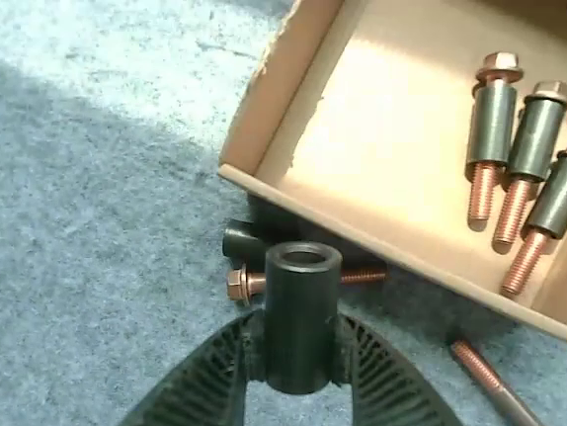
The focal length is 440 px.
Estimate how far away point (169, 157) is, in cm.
22.4
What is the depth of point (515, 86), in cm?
21.5
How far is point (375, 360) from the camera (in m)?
0.105
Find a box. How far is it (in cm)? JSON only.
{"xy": [349, 130], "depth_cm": 21.8}
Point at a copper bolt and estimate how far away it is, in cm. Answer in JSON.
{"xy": [516, 200], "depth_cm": 20.3}
